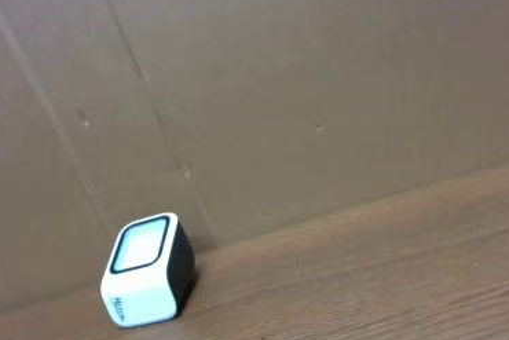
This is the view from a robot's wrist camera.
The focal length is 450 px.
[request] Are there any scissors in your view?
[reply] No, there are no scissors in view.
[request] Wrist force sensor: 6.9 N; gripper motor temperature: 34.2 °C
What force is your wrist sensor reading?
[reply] 6.9 N
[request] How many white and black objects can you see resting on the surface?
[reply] There is one.
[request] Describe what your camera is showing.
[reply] A small white and black object with a dark-rimmed, pale panel sits on a brown wood-grain surface in front of a plain brownish panel.
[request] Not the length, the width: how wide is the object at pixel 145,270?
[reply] Roughly 11.5 cm.
